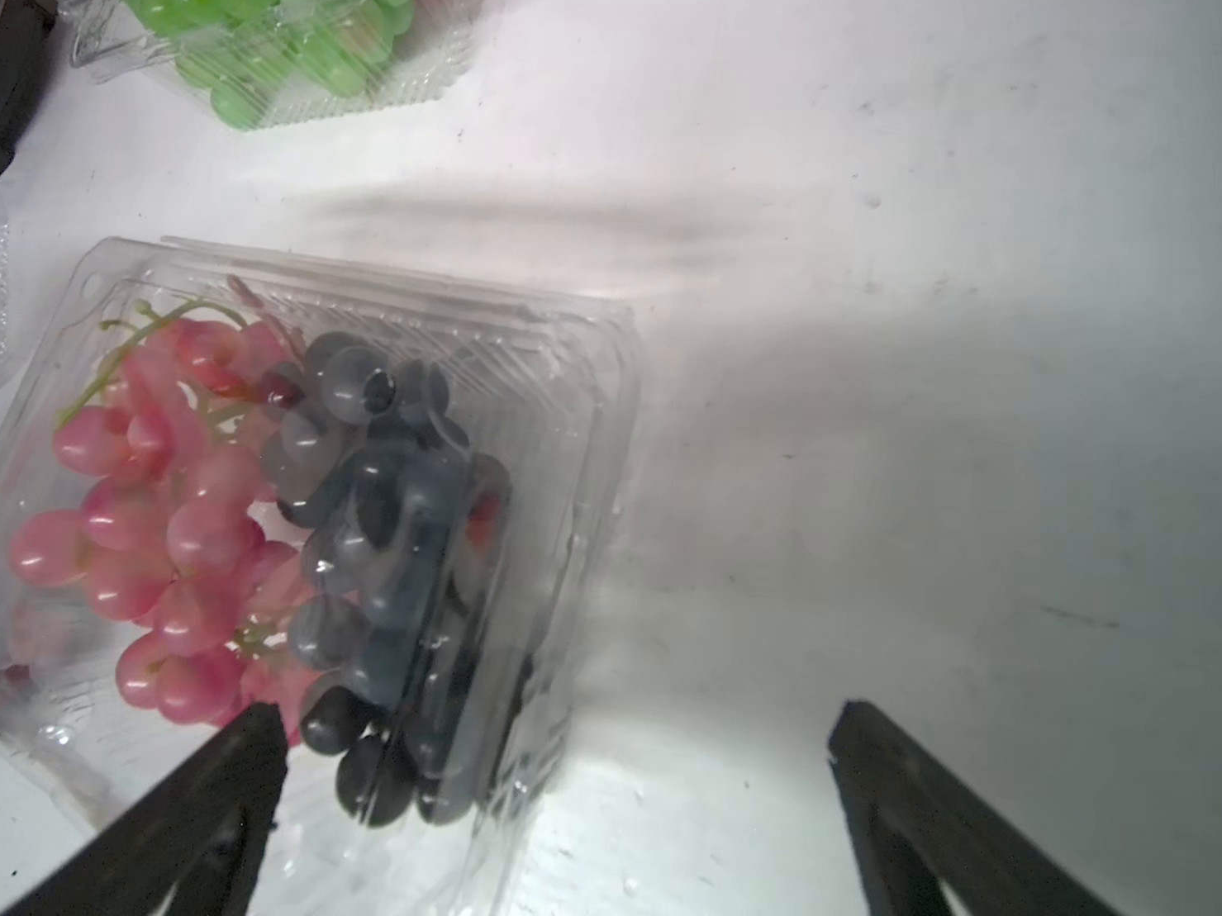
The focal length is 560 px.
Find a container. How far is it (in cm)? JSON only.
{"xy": [302, 22], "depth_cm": 18.5}
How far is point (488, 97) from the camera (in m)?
0.215
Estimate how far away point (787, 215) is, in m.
0.159
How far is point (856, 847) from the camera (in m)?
0.089
